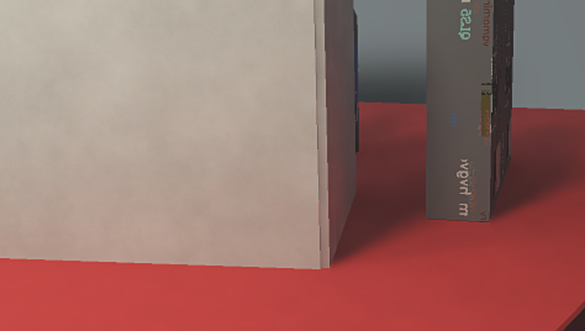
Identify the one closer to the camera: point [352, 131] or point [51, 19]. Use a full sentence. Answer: Of point [51, 19] and point [352, 131], the one nearer the lens is point [51, 19].
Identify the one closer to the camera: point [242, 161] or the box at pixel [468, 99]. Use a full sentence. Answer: Of the box at pixel [468, 99] and point [242, 161], the one nearer the lens is point [242, 161].
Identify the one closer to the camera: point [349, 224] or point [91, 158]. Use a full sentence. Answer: Of point [91, 158] and point [349, 224], the one nearer the lens is point [91, 158].
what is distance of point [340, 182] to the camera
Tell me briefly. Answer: Point [340, 182] is at a depth of 67.3 cm.
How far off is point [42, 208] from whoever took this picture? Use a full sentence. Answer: The estimated depth of point [42, 208] from the camera is 62.0 cm.
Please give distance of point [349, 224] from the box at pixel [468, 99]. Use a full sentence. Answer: In the real scene, point [349, 224] and the box at pixel [468, 99] are separated by 15.3 cm, point to point.
